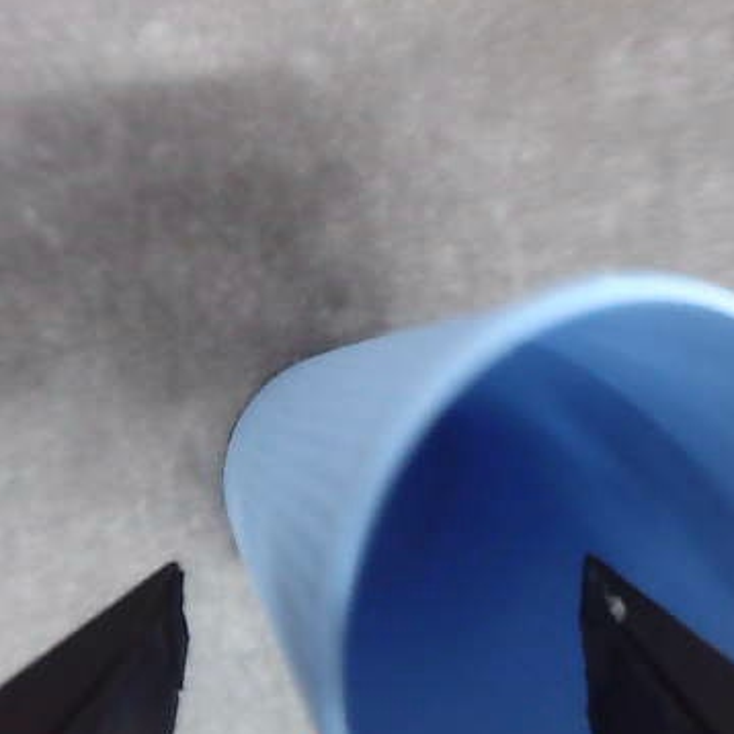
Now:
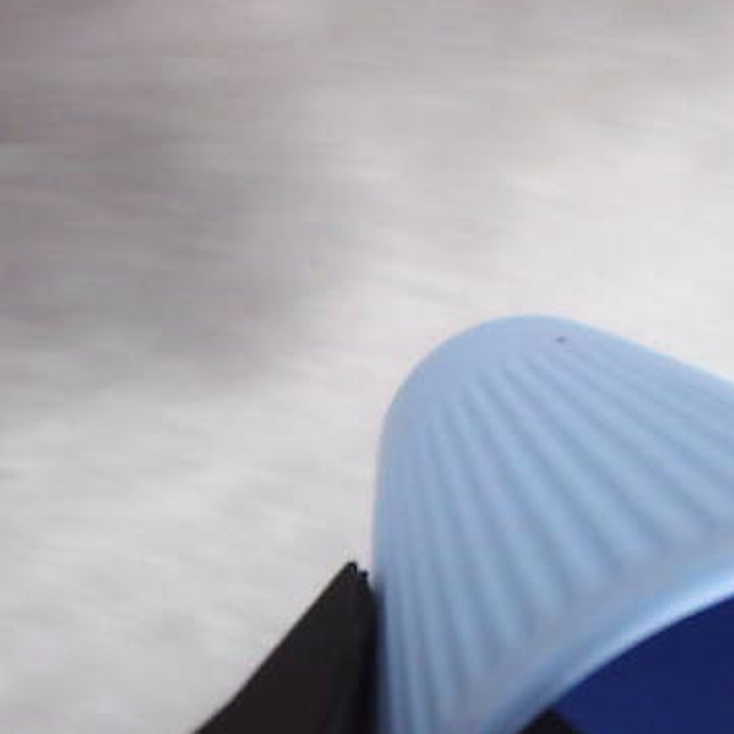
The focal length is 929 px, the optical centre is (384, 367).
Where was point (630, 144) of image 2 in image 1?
out of view
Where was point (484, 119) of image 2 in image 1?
out of view
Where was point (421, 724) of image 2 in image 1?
on the gripper
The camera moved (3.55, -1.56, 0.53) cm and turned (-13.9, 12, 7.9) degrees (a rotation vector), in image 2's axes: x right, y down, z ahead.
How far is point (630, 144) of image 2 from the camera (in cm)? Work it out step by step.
In image 1: out of view, so can't triangulate
Depth ~ 30.6 cm
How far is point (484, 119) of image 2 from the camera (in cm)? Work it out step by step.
In image 1: out of view, so can't triangulate
Depth ~ 27.0 cm
